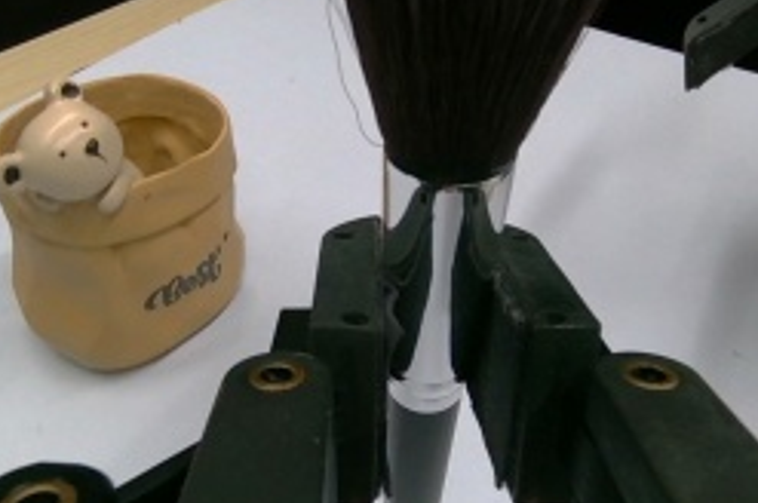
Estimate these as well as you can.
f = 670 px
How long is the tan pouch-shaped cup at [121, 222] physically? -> Around 10.2 cm.
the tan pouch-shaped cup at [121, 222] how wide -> Around 7.2 cm.
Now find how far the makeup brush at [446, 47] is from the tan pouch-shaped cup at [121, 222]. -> Around 15.7 cm.
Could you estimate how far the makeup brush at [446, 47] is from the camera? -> Around 6.8 cm.
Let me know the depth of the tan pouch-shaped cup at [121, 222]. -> Around 20.1 cm.
